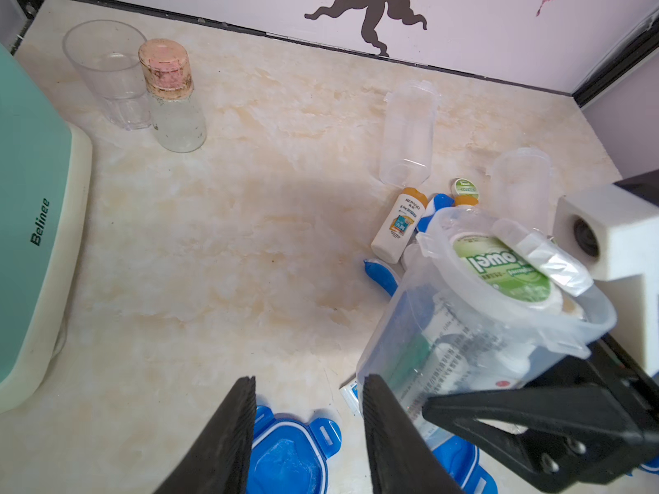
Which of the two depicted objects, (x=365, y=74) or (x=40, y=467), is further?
(x=365, y=74)

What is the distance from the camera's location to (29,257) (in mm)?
214

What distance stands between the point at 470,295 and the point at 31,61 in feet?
1.871

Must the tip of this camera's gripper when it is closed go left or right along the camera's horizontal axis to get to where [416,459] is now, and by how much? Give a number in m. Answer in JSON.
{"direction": "right", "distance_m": 0.027}

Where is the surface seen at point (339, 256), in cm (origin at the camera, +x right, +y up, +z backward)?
(1.1, -1.1, -36.8)

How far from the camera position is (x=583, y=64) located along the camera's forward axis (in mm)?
721

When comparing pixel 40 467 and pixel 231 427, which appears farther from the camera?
pixel 40 467

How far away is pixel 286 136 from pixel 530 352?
0.385 meters

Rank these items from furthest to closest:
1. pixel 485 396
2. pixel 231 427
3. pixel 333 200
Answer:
pixel 333 200
pixel 485 396
pixel 231 427

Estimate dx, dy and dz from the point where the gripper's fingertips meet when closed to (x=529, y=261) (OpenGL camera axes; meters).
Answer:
(0.093, 0.042, -0.030)

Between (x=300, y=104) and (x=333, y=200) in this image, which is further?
(x=300, y=104)

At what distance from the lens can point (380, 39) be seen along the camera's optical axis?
0.577 meters

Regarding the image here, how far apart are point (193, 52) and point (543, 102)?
75.5 centimetres

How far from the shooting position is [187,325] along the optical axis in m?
0.286

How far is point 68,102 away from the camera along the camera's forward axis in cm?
33.0

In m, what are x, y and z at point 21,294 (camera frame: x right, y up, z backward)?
(-0.253, -0.037, -0.207)

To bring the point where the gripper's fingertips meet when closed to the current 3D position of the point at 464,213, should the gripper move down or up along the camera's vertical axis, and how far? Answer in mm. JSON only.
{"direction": "up", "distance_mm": 64}

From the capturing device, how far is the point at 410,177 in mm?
415

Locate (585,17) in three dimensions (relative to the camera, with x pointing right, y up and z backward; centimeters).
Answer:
(54.4, 46.0, -62.2)

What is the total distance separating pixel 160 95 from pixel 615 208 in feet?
1.207

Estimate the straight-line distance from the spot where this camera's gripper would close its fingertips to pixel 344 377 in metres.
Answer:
0.238

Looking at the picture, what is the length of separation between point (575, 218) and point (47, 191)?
1.274ft

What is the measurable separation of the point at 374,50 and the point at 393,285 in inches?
19.69

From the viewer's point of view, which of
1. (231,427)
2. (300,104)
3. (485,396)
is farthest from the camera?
(300,104)

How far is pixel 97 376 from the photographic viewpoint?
9.75 inches

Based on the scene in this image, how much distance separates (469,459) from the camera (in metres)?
0.318

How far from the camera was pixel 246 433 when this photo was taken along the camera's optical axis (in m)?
0.085
